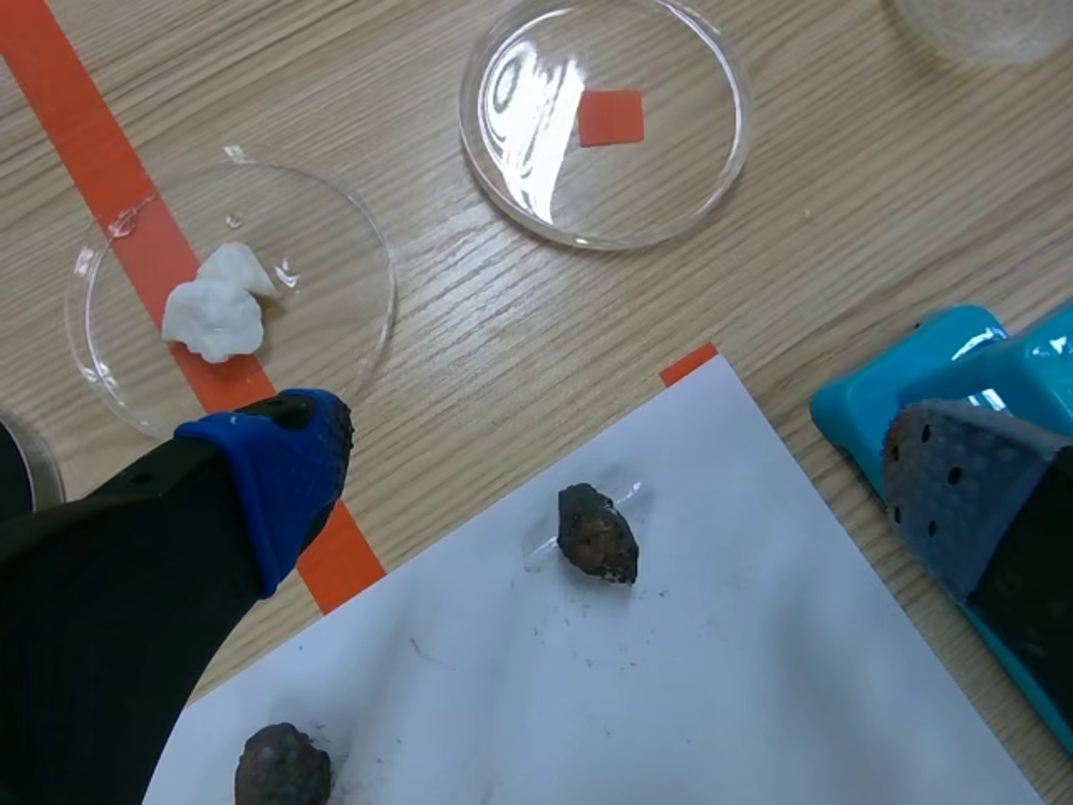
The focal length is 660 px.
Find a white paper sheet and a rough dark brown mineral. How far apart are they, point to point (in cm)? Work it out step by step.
White paper sheet: at (753, 673), depth ~ 18.0 cm
Rough dark brown mineral: at (594, 534), depth ~ 17.4 cm
Offset across the image ~ 6.0 cm
Depth offset = 18.0 - 17.4 = 0.6 cm
Straight-line distance = sqrt(offset across the image**2 + depth offset**2) = sqrt(6.0**2 + 0.6**2) = 6.0 cm
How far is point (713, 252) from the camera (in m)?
0.206
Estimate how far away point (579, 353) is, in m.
0.197
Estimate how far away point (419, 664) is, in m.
0.178
